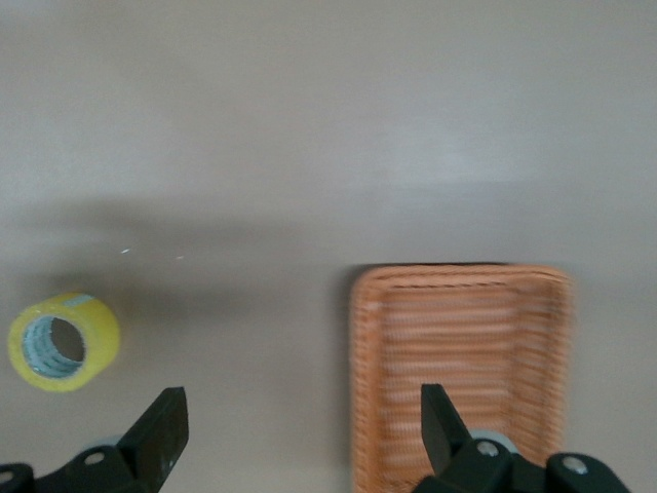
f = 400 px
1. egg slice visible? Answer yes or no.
no
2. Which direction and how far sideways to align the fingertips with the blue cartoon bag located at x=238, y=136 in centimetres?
This photo doesn't show any blue cartoon bag.
3. Where in the image do you see the basket, and how far from the camera (in centimetres)?
x=463, y=358, 51.2 centimeters
